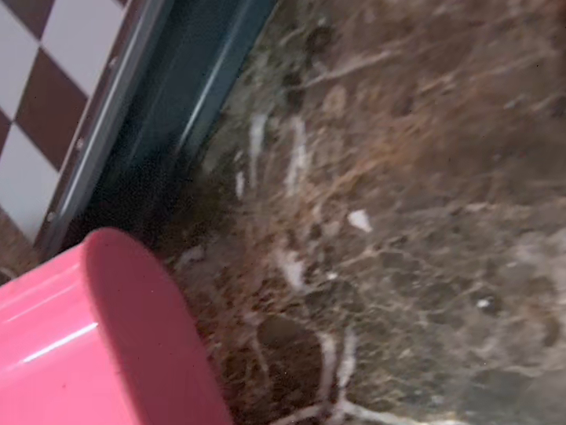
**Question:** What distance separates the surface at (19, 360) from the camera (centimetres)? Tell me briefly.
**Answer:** About 19.7 centimeters.

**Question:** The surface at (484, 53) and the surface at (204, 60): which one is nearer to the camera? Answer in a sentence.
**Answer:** The surface at (484, 53) is the nearer one.

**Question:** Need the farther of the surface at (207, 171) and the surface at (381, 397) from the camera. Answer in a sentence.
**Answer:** The farther one is the surface at (207, 171).

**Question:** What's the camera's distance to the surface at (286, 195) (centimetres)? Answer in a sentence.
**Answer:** Its depth is about 19.1 centimeters.

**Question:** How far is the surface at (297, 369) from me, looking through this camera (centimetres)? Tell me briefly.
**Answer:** Close to 18.6 centimeters.

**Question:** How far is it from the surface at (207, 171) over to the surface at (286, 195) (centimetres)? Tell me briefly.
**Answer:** Estimated: 3.6 centimeters.

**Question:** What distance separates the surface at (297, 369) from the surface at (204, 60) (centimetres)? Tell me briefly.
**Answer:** ~10.1 centimeters

